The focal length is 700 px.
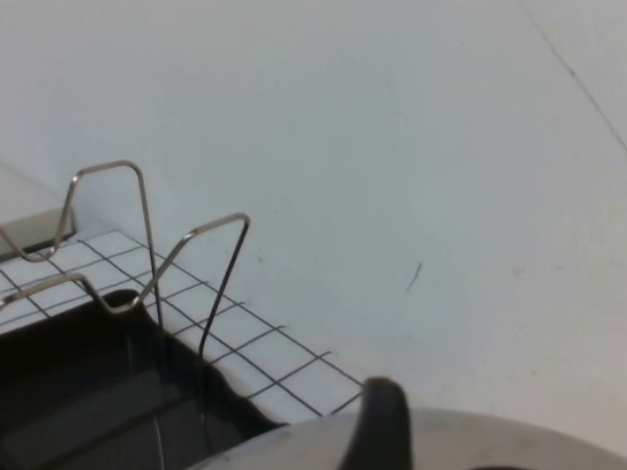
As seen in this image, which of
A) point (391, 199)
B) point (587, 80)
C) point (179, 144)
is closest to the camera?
point (587, 80)

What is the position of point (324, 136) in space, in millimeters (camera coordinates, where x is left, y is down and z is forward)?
(-7, -61, 435)

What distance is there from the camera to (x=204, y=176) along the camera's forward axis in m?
0.543

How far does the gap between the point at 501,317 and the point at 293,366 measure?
0.159 m

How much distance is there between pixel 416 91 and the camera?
374 mm

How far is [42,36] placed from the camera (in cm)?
65.3

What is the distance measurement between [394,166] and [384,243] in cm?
5.1

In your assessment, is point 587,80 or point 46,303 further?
point 46,303

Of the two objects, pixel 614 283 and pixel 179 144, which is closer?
pixel 614 283

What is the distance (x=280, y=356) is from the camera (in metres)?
0.486

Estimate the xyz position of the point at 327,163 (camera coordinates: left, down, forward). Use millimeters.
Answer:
(-9, -45, 439)

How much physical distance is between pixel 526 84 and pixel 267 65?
0.604 ft

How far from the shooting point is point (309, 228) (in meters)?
0.472

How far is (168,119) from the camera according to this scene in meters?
0.553

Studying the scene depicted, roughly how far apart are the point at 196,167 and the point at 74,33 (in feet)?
0.596

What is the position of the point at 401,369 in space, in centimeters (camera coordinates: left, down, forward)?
(-5.6, 8.5, 44.4)

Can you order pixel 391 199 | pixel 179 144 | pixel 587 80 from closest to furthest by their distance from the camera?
pixel 587 80 < pixel 391 199 < pixel 179 144

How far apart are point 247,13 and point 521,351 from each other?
0.267 m

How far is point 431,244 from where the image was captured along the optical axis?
397mm

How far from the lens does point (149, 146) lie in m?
0.586

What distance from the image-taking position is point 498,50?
33.2 centimetres

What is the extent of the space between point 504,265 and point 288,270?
0.595 feet
